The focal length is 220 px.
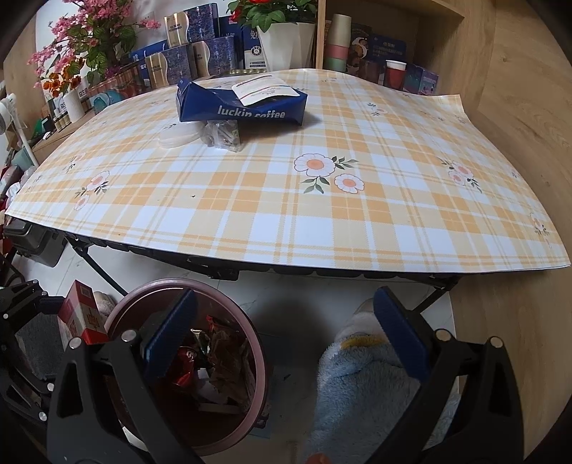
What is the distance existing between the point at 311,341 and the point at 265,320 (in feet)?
0.460

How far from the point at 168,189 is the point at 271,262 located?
124mm

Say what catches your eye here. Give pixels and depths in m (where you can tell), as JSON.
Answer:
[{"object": "table", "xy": [286, 221], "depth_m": 0.156}, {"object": "blue Luckin Coffee bag", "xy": [243, 104]}]

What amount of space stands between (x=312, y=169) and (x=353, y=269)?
0.345 ft

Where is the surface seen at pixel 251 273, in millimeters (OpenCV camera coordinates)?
(-109, 141, 681)

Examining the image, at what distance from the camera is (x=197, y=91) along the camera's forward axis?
0.169 metres

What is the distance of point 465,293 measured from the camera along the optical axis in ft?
1.682

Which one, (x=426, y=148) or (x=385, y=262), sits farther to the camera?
(x=426, y=148)

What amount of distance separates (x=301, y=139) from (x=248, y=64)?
0.730 metres

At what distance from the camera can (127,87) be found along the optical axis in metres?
0.563

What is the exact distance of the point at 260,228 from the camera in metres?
0.152

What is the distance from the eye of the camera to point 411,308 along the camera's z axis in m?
0.586

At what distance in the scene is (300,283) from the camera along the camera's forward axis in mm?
663

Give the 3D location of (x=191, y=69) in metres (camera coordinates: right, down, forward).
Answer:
(-0.368, -0.617, 0.625)

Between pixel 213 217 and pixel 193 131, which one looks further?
pixel 193 131

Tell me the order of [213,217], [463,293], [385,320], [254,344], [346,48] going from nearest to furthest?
1. [385,320]
2. [213,217]
3. [254,344]
4. [346,48]
5. [463,293]

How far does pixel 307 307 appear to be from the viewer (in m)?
0.612

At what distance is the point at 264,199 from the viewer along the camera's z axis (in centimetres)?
17.0
